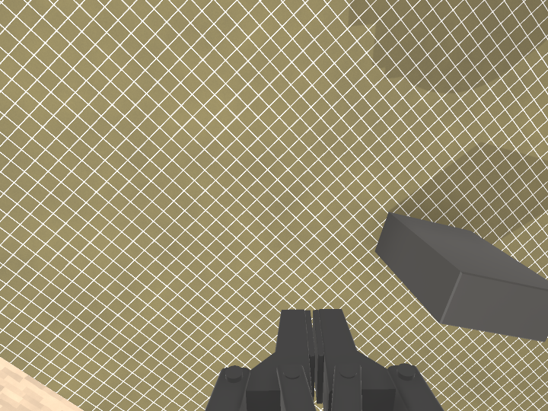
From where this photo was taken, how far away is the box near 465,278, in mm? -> 230 millimeters
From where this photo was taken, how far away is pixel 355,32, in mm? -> 279 millimeters
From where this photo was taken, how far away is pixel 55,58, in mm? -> 259 millimeters
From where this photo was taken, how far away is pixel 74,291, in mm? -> 301 millimeters
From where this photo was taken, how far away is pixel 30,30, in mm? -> 253 millimeters
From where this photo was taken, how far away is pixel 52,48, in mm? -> 257 millimeters
